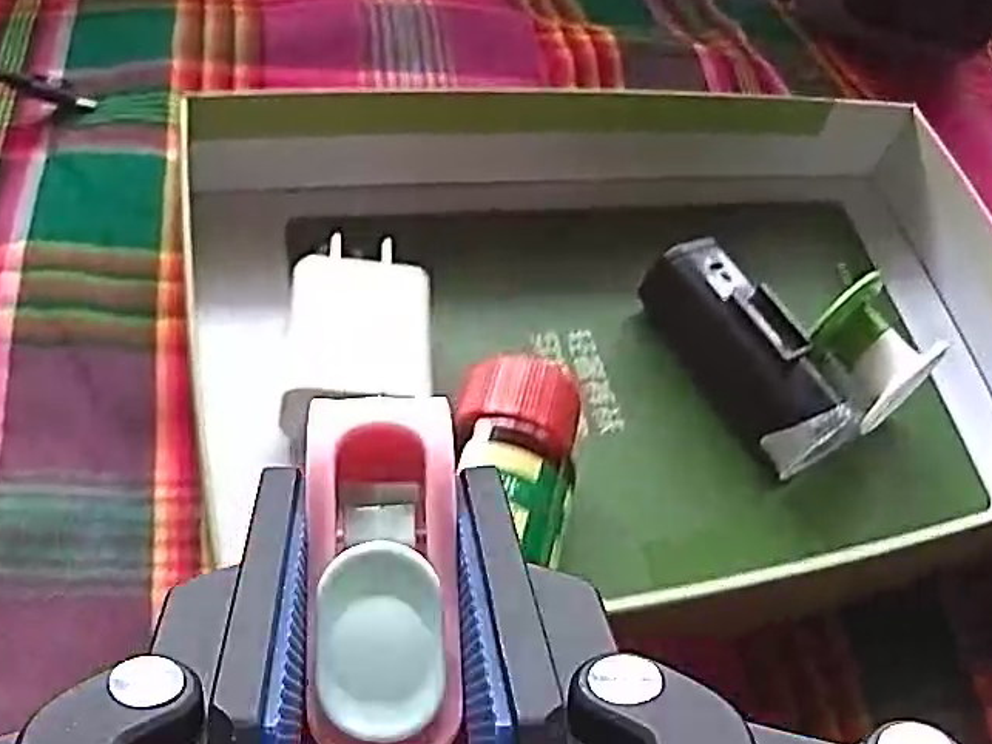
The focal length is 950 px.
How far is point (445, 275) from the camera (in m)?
0.26
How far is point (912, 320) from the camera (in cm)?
26.9
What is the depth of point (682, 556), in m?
0.21
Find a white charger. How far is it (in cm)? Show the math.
Location: (358, 314)
Endpoints: (285, 345), (431, 357)
Size in pixels = √((431 - 285)² + (357 - 345)²) = 146 px
Real size ≈ 3.2 cm
Depth = focal length × real size / size in pixels = 950 × 3.2 / 146 = 20.8 cm
